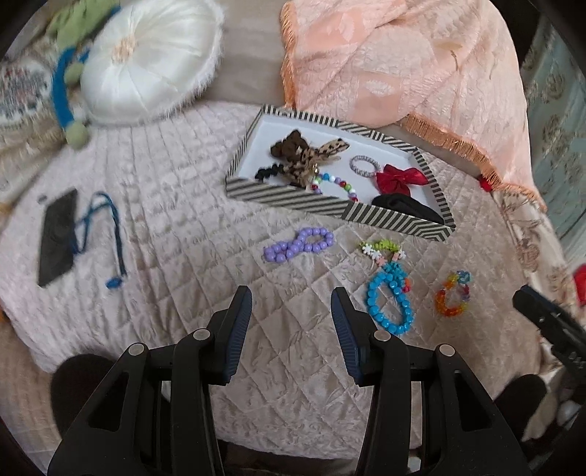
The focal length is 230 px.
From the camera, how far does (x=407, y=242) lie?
0.28 metres

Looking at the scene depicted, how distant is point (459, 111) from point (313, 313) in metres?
0.58

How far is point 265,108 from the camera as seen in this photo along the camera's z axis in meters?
0.37

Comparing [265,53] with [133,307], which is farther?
[265,53]

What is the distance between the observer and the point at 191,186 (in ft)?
0.91

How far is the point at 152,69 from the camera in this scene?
286 millimetres

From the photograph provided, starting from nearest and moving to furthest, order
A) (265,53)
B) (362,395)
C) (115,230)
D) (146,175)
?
1. (362,395)
2. (115,230)
3. (146,175)
4. (265,53)

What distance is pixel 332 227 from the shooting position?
274 mm

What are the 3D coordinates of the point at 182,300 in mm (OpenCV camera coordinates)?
(-100, 56, 188)

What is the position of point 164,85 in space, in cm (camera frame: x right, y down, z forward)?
(-24.7, -30.3, 31.5)

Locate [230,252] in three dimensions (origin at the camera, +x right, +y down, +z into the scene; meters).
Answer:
(-0.061, 0.013, 0.228)

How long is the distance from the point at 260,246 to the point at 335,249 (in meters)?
0.09

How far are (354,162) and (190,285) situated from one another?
0.31 m

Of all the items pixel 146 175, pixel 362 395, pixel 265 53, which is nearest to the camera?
pixel 362 395

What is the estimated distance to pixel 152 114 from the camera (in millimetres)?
345

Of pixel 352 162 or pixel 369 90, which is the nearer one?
pixel 352 162

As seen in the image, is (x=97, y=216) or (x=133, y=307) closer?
(x=133, y=307)

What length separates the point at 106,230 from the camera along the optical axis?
0.21m

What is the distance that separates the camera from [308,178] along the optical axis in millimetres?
301

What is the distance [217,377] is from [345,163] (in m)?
0.36

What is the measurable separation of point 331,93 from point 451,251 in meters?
0.41

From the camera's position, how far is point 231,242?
23.6 cm

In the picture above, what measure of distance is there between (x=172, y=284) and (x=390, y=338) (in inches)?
7.67
